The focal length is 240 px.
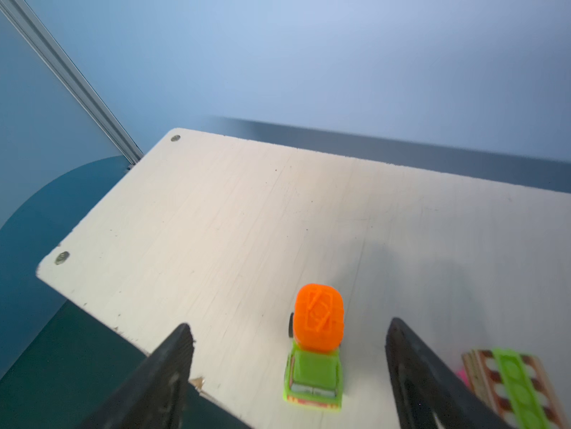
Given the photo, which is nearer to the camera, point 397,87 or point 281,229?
point 281,229

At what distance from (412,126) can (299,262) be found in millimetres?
238

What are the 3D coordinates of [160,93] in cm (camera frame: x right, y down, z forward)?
(-23.7, -21.5, 43.8)

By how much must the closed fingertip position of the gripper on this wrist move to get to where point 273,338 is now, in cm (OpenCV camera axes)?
(-0.5, 2.6, 5.3)

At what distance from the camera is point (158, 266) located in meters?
0.19

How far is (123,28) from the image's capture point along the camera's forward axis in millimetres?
354

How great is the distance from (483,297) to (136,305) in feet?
0.74

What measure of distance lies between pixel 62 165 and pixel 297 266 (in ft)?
2.15

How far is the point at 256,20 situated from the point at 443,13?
0.19 meters

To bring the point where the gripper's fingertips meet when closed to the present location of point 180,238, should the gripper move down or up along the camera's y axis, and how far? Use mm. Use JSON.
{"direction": "up", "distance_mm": 26}

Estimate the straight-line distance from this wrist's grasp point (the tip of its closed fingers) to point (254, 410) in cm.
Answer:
6.5

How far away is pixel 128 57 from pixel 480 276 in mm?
550

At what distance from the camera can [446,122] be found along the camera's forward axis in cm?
28.1

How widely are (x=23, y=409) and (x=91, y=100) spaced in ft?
1.99

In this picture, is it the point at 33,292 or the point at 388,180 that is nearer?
the point at 388,180

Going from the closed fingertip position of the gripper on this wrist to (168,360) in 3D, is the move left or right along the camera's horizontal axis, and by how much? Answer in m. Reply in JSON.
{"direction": "left", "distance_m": 0.036}

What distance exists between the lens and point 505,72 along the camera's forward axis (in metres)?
0.22

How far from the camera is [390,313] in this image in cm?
14.7

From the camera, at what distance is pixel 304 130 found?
1.214 feet

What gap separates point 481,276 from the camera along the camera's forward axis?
150 millimetres

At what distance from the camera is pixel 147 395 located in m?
0.07

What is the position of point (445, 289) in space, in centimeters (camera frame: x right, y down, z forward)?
(9.6, 4.2, 14.9)

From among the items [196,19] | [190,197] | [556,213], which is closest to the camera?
[556,213]

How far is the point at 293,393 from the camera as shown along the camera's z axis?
117 millimetres

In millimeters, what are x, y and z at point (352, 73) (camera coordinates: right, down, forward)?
(79, -157, 277)

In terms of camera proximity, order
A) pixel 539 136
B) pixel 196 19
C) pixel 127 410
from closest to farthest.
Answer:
pixel 127 410
pixel 539 136
pixel 196 19

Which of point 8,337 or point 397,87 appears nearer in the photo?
point 397,87
